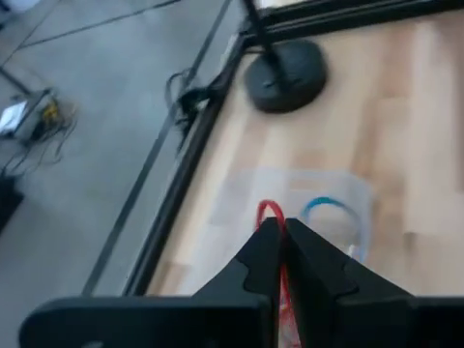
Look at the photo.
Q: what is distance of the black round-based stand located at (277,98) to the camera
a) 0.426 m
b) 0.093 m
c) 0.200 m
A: a) 0.426 m
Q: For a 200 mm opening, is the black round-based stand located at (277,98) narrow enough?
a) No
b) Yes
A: b) Yes
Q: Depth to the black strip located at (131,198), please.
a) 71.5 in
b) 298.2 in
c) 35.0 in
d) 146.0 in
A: a) 71.5 in
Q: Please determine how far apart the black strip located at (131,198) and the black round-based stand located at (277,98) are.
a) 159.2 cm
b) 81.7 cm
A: a) 159.2 cm
